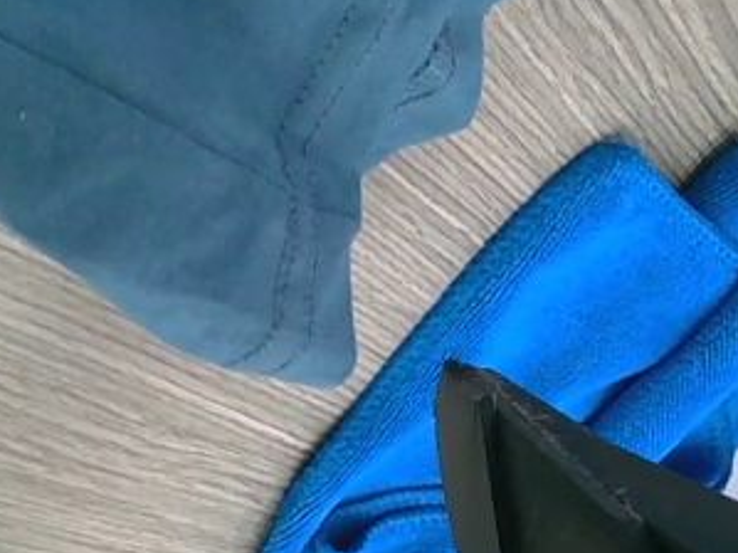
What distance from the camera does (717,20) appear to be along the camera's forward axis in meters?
0.226

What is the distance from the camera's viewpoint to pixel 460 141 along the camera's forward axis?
0.691 ft

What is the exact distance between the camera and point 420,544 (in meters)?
0.284

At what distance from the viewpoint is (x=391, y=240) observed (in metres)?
0.220

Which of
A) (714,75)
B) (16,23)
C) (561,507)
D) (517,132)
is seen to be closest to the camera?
(561,507)

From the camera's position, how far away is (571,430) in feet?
0.378

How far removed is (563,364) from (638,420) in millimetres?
29

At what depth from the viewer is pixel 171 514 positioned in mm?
246

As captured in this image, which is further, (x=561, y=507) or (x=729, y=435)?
(x=729, y=435)

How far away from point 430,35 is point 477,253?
77 mm

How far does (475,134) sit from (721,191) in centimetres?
7.5

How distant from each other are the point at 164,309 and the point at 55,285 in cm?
3.9

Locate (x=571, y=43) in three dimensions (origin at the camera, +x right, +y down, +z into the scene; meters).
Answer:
(0.041, -0.048, 0.208)

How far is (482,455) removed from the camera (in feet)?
0.444

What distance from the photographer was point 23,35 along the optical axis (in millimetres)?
132

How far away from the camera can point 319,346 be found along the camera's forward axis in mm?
168

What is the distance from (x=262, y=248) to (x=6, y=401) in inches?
2.96

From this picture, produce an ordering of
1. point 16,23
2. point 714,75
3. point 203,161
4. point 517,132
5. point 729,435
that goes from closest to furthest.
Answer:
point 16,23 → point 203,161 → point 517,132 → point 714,75 → point 729,435

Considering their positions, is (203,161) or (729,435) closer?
(203,161)

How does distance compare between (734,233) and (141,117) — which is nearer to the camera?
(141,117)

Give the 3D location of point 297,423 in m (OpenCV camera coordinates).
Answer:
(-0.019, 0.037, 0.247)

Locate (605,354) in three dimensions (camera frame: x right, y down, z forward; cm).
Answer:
(6.2, 2.0, 26.8)

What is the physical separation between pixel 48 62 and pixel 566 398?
0.183 m
